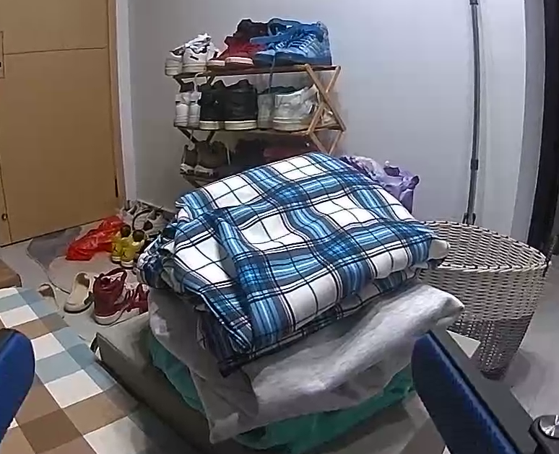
- camera range gap the spot at pixel (x=66, y=112) over the spot at pixel (x=324, y=245) (cm): 163
- the spot at pixel (x=176, y=272) camera depth (cm): 38
- the spot at pixel (x=111, y=55) depth from viewpoint (cm): 215
- the spot at pixel (x=358, y=149) camera depth (cm): 151
- sensor-to-spot at pixel (x=343, y=103) distance (cm): 150
